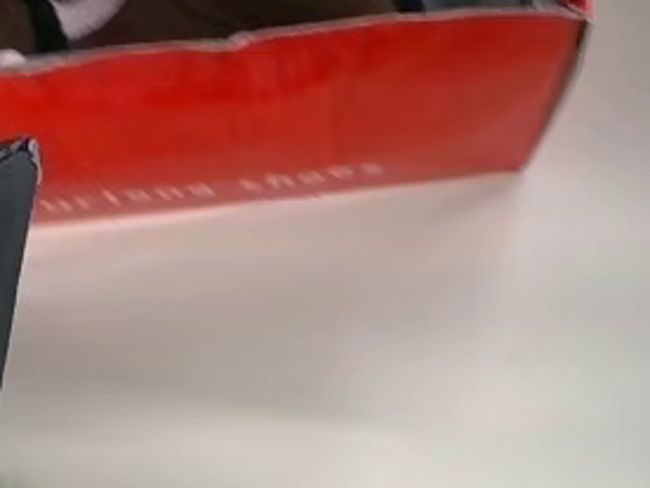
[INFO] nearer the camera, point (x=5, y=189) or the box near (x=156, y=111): point (x=5, y=189)
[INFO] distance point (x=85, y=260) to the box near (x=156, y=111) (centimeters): 6.8
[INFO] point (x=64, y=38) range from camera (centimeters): 22.2
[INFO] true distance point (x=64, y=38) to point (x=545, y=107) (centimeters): 11.8
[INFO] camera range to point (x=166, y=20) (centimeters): 21.5
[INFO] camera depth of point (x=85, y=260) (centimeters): 25.7
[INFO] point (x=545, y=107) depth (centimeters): 22.4
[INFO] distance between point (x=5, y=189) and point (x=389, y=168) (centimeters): 16.1
